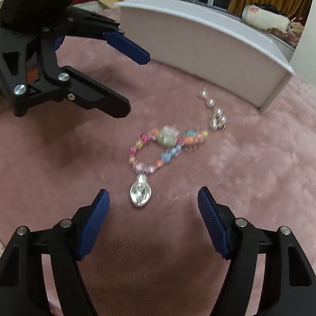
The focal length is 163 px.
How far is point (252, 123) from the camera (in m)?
0.203
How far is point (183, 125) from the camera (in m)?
0.188
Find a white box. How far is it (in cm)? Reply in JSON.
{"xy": [208, 49], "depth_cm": 19.6}
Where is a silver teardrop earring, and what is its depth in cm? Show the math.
Position in the image: (140, 193)
Opposite edges: (129, 191), (151, 191)
Size in the image = 151 - 129 = 22 px
True size: about 2.0 cm
Depth = focal length * true size / size in the image = 163 * 2.0 / 22 = 14.8 cm
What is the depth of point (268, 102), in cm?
20.7
